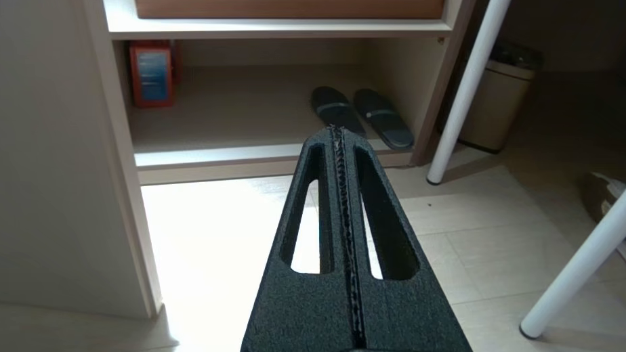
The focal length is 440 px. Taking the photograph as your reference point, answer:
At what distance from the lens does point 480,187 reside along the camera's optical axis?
123.8cm

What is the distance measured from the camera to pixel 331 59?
150.8 centimetres

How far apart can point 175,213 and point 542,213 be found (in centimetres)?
95.6

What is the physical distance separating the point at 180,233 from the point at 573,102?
145.2 cm

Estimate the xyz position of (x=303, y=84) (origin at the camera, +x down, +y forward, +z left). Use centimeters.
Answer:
(-29.2, 139.2, 3.1)

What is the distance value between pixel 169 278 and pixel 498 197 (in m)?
0.881

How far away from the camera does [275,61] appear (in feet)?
4.755

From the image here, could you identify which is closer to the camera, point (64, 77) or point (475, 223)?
point (64, 77)

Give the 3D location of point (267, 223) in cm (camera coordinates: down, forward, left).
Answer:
(11.6, 106.8, 11.1)

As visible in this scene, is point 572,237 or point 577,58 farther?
point 577,58

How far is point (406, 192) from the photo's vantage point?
1194mm

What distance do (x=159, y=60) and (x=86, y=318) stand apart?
674mm

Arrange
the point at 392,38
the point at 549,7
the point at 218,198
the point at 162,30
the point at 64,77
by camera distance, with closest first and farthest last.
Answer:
the point at 64,77 → the point at 162,30 → the point at 218,198 → the point at 392,38 → the point at 549,7

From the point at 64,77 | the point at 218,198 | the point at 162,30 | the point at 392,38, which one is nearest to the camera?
the point at 64,77

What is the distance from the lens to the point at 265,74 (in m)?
1.408

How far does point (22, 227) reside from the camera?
676 mm

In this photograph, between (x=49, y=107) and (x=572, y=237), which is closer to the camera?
(x=49, y=107)

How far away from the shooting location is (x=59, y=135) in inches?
21.83

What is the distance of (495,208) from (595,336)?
36.8 centimetres

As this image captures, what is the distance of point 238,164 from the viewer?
1148mm

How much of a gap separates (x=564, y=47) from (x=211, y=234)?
1579 mm

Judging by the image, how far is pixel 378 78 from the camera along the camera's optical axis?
1.415 m

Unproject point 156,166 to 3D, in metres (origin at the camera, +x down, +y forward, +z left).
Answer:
(-0.025, 1.094, 0.400)
